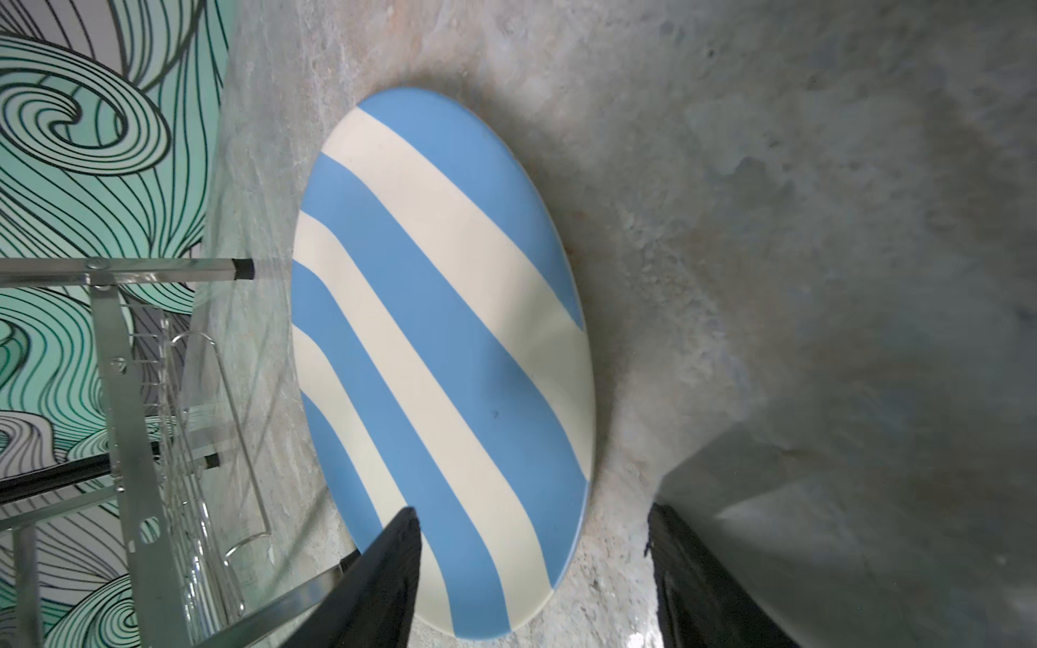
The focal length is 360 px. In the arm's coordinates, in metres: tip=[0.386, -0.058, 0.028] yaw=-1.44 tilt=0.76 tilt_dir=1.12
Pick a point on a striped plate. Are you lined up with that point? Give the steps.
Striped plate: at (440, 338)
Going straight down, the gripper lands at: (557, 503)
Offset right in the picture: about -0.053 m
Offset up in the picture: about 0.040 m
Picture right, in the arm's axes = (cos(yaw), sin(yaw)) = (cos(-1.44), sin(-1.44)) = (0.130, -0.991)
Picture up, in the arm's axes = (-sin(yaw), cos(yaw)) = (0.991, 0.130)
Move = offset right * picture right + offset up * picture up = -0.053 * (0.130, -0.991) + 0.040 * (0.991, 0.130) = (0.033, 0.058) m
Target = tip + move = (0.386, -0.058) + (0.033, 0.058) = (0.419, 0.000) m
Length of the move = sqrt(0.033^2 + 0.058^2) = 0.067 m
Lined up (within 0.02 m)? 0.067 >= 0.02, so no
